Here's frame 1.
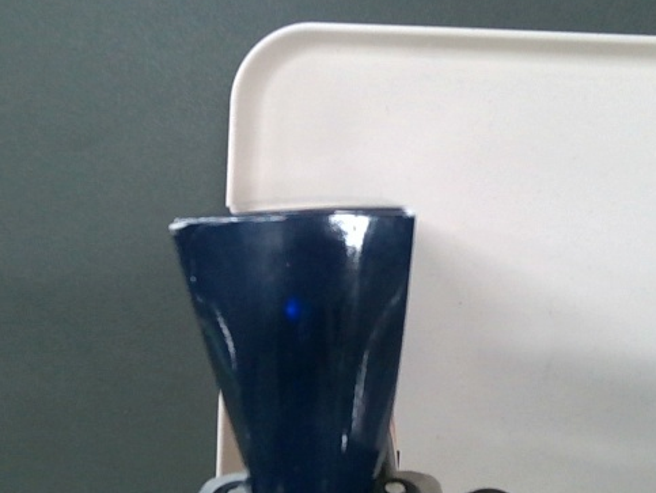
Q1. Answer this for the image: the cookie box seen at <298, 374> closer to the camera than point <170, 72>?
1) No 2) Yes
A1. 2

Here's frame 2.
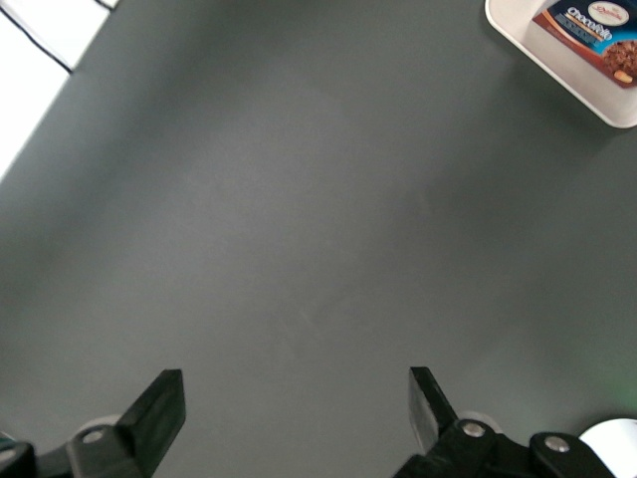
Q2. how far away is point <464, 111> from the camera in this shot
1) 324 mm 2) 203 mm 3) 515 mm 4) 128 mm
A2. 3

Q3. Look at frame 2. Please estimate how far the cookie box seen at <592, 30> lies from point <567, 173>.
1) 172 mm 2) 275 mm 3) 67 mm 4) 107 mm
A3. 1

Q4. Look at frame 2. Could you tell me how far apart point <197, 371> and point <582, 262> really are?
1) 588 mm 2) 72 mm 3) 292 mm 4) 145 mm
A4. 1

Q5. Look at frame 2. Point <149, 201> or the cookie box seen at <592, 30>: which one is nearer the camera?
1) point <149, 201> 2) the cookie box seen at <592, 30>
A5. 2

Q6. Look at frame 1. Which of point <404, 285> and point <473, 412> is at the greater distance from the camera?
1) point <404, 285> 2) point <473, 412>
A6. 2

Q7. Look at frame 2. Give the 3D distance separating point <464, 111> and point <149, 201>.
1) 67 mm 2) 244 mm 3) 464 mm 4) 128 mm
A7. 3

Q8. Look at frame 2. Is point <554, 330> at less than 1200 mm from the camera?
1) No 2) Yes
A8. 2

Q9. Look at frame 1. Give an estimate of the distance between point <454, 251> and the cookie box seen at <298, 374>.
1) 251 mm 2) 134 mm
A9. 2

